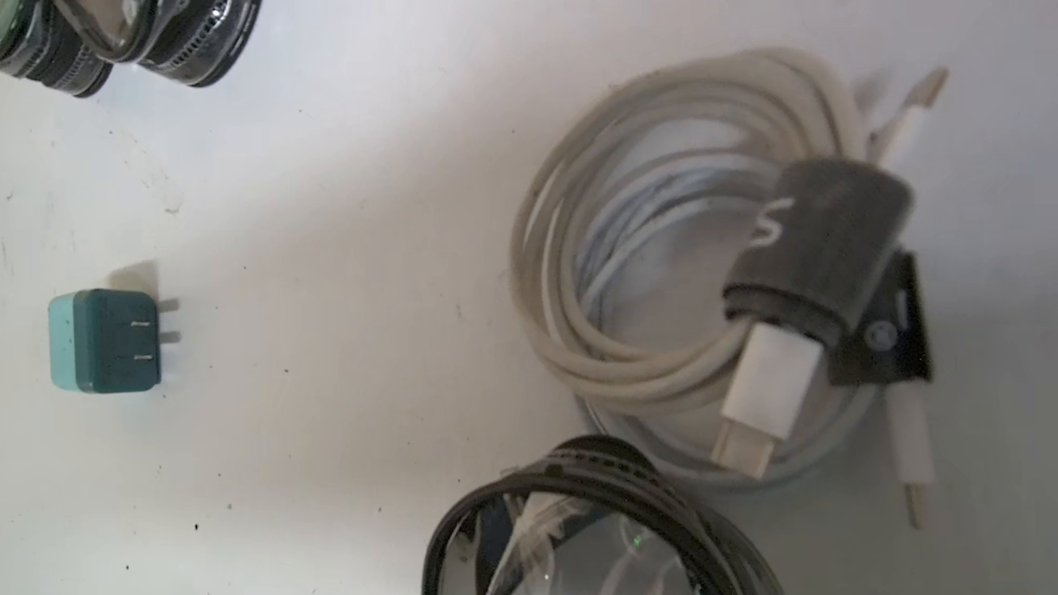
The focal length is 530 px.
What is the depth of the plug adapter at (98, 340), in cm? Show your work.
Physical size ≈ 4.6 cm
Opposite edges: (49, 341), (160, 340)
Apparent size = √((160 - 49)² + (341 - 340)²) = 111 px
Distance from the camera = focal length × physical size / apparent size = 530 × 4.6 / 111 = 22.0 cm
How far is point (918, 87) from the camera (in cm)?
9.3
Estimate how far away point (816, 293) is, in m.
0.077
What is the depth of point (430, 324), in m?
0.156
